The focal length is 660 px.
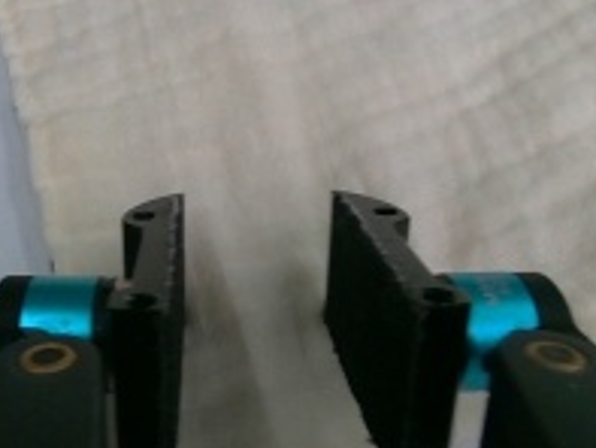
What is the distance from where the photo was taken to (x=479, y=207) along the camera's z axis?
12.3cm

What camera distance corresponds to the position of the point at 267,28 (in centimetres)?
13.4

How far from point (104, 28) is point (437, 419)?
0.326 feet

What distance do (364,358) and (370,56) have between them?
7.0 cm

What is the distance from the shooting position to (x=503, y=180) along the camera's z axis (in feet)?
0.41

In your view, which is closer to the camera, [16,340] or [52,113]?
[16,340]

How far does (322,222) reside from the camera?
119mm

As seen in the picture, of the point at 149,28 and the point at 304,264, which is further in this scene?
the point at 149,28

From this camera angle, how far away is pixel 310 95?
0.424ft

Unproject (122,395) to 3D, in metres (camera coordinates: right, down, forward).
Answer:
(-0.020, 0.019, 0.071)

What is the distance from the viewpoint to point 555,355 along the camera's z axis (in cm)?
7.4

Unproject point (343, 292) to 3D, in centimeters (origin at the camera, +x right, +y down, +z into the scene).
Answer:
(0.6, 0.9, 9.2)

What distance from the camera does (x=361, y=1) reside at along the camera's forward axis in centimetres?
14.0

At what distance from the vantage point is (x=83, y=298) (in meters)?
0.08

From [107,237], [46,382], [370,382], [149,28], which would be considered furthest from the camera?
[149,28]

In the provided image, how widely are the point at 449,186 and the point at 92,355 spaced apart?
78mm

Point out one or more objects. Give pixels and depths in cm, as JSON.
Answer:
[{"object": "cloth", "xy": [491, 62], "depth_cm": 13.6}]

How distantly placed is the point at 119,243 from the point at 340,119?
0.05 metres
